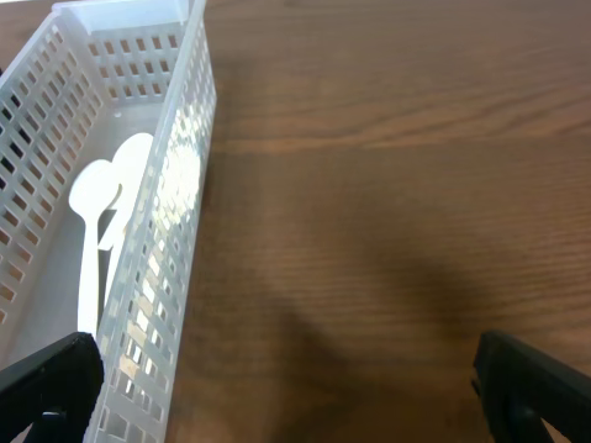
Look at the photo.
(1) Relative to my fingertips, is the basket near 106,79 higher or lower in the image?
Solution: higher
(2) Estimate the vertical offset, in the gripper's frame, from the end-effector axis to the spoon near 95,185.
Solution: 0.029 m down
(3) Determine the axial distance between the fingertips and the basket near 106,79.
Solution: approximately 0.293 m
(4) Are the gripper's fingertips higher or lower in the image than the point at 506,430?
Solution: higher
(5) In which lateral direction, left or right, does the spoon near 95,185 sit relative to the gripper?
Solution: left
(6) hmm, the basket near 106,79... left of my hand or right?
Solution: left
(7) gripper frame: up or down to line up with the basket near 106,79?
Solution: up
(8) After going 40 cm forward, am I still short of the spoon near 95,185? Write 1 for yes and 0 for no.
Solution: 0
